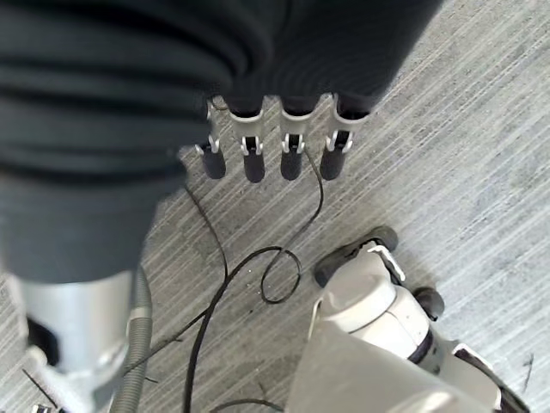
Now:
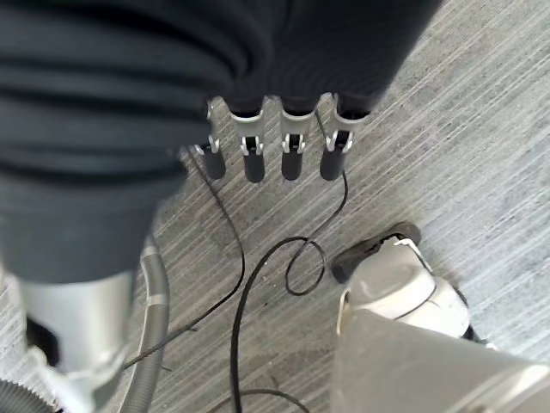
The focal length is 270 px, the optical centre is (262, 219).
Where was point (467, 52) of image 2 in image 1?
[438, 60]
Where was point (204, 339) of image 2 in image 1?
[190, 349]
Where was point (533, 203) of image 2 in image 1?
[504, 204]
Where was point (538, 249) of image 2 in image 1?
[510, 249]
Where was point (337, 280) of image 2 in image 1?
[319, 285]
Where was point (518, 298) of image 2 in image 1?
[493, 297]
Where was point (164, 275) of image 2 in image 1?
[146, 287]
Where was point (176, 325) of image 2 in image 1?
[161, 336]
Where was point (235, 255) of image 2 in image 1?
[218, 263]
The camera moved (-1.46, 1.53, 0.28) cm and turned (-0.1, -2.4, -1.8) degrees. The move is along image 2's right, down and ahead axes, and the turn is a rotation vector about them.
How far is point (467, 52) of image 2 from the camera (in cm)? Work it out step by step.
In image 1: (438, 60)
Lens distortion: small
With the camera's turn undone = (438, 60) rotated by (0.1, 2.4, 1.8) degrees = (460, 61)
Disparity in y = 61 - 52 = 9 px, too small to triangulate
Estimated depth: about 48.6 cm
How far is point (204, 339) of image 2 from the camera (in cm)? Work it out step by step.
In image 1: (190, 349)
Lens distortion: small
With the camera's turn undone = (190, 349) rotated by (0.1, 2.4, 1.8) degrees = (198, 345)
Disparity in x = 198 - 204 = -6 px, too small to triangulate
Estimated depth: about 64.7 cm
